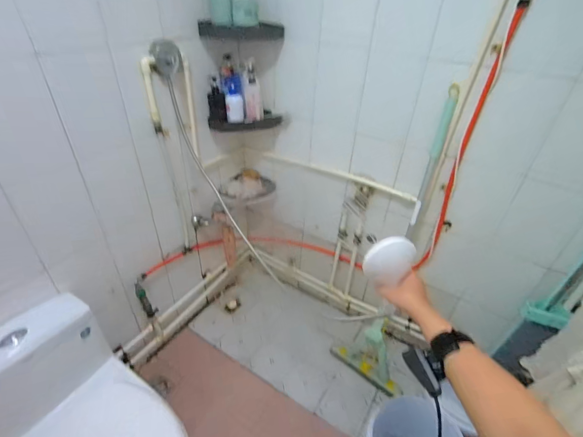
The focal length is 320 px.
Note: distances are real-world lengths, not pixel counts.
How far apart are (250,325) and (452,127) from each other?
1.340m

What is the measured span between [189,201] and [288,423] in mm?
1021

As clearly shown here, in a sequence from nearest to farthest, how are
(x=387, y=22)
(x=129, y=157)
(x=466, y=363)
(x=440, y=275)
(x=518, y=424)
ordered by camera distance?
(x=518, y=424), (x=466, y=363), (x=387, y=22), (x=129, y=157), (x=440, y=275)

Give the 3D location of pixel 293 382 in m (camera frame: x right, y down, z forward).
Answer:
(0.011, 0.754, 1.485)

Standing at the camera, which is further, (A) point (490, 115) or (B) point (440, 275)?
(B) point (440, 275)

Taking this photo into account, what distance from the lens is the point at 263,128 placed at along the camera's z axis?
1.471m

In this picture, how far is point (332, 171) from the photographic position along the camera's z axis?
139.7 centimetres

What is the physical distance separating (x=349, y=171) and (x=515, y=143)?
0.582m

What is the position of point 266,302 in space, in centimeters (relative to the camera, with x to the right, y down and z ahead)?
(-14.0, 47.5, 181.8)

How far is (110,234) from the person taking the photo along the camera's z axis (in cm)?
118.5

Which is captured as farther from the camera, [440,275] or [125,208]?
[440,275]

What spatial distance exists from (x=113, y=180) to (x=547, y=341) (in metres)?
1.603

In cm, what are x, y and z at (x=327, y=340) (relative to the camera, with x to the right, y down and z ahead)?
(18.1, 61.2, 162.2)

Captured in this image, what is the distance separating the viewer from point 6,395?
35.52 inches

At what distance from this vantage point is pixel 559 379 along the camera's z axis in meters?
0.929

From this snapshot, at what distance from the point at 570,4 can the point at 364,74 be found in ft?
1.840

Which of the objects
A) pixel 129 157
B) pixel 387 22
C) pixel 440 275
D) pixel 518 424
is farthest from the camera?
pixel 440 275

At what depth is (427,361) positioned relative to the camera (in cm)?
48.7

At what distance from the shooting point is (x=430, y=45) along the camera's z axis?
99.3cm

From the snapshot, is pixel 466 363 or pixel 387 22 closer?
pixel 466 363

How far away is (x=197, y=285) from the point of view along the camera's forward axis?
5.488 feet

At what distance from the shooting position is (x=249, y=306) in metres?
1.807

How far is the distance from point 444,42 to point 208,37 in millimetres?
822
